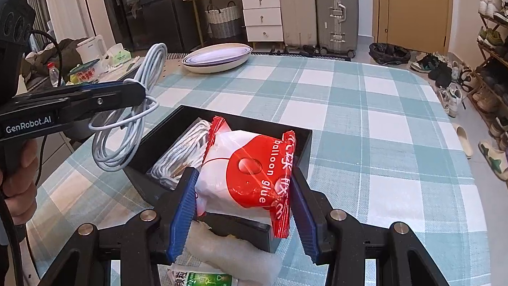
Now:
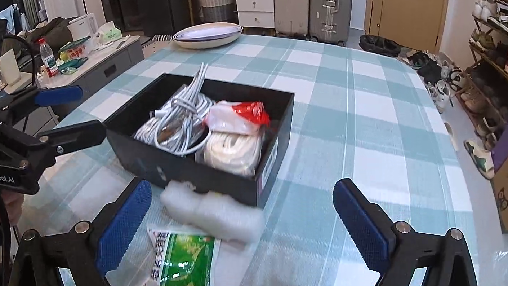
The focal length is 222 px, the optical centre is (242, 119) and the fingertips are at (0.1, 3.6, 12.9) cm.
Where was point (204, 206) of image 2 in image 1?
[222, 248]
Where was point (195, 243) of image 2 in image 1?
[213, 282]
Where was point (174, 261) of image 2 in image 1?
out of view
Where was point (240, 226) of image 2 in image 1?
[256, 269]
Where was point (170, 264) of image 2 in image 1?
out of view
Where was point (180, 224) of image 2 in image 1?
[199, 262]
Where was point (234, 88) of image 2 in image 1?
[249, 123]
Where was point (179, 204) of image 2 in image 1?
[198, 243]
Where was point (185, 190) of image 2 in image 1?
[204, 231]
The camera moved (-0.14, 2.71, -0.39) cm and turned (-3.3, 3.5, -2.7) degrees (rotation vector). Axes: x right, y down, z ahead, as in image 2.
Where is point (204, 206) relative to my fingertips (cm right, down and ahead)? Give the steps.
Match in image 1: (222, 248)
Lens distortion: too large to triangulate
Depth ≈ 16.2 cm
Right of the camera ≈ -3.0 cm
Down from the camera ≈ 6.9 cm
Offset = (right, down, depth) − fingertips = (-3.0, 6.9, 16.2) − (0.1, 3.6, 12.9) = (-3.1, 3.3, 3.3) cm
Between the fingers? no
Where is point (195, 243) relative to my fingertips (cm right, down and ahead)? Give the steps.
Match in image 1: (213, 282)
Lens distortion: too large to triangulate
Depth ≈ 16.8 cm
Right of the camera ≈ -4.2 cm
Down from the camera ≈ 10.9 cm
Offset = (right, down, depth) − fingertips = (-4.2, 10.9, 16.8) − (0.1, 3.6, 12.9) = (-4.3, 7.3, 3.9) cm
Between the fingers? no
